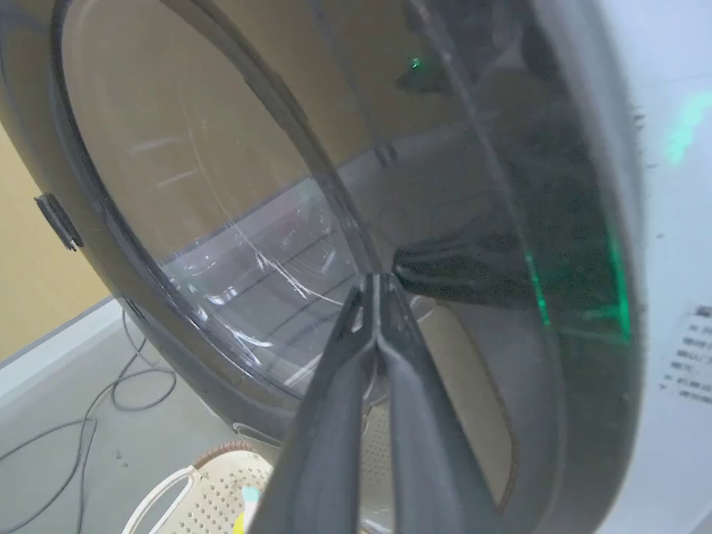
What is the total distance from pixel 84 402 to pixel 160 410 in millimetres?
217

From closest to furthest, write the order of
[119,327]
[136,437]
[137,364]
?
[136,437]
[137,364]
[119,327]

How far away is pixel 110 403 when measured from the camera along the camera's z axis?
0.81 metres

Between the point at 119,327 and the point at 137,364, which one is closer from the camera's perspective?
the point at 137,364

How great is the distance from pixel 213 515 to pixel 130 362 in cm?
55.1

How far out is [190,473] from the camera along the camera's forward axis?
46.8 centimetres

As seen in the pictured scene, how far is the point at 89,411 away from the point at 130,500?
0.28 m

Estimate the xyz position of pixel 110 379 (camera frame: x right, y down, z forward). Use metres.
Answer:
(-0.580, 0.266, 0.871)

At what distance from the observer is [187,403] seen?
76.4 centimetres

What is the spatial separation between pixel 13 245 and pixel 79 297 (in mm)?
194

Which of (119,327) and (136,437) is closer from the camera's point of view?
(136,437)

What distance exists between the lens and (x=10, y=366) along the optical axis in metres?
0.87

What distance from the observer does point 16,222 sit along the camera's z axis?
83.1 centimetres

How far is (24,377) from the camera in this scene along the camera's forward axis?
35.30 inches

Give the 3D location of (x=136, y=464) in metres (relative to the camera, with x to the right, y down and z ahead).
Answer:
(-0.405, 0.364, 0.672)

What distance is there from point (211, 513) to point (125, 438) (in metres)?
0.34

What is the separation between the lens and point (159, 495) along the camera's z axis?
438mm

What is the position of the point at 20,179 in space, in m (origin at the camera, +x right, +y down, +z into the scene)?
(-0.759, -0.197, 0.819)

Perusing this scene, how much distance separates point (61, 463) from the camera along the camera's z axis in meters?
0.70

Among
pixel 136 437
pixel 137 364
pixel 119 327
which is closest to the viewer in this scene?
pixel 136 437

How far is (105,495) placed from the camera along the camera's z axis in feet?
2.08

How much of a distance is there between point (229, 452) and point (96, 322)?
765 mm
